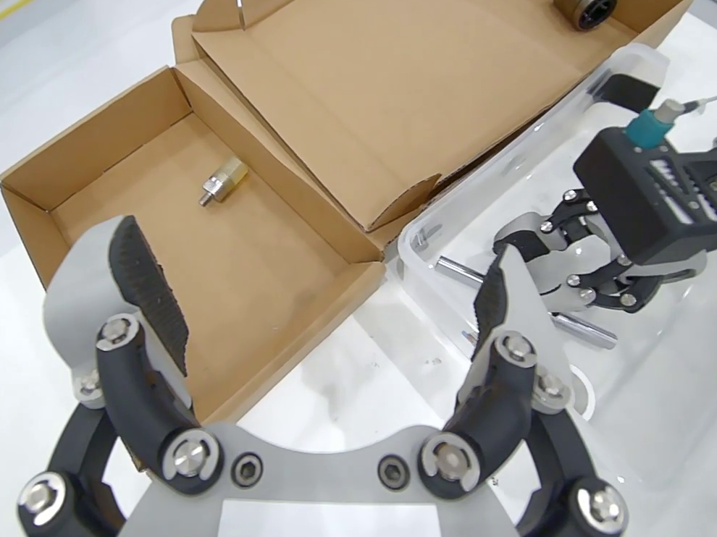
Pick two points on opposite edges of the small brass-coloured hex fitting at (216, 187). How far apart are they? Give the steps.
True size ≈ 6.1 cm
Endpoints: (200, 204), (241, 163)
Size in pixels = √((241 − 200)² + (204 − 163)²) = 58 px
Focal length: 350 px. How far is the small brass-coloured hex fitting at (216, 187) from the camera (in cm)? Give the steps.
Depth = focal length × true size / size in pixels = 350 × 6.1 / 58 = 36.8 cm
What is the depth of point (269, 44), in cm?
39.8
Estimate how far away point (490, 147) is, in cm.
29.5
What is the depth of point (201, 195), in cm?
37.4
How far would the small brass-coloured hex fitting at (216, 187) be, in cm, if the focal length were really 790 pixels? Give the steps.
Depth = focal length × true size / size in pixels = 790 × 6.1 / 58 = 83.1 cm
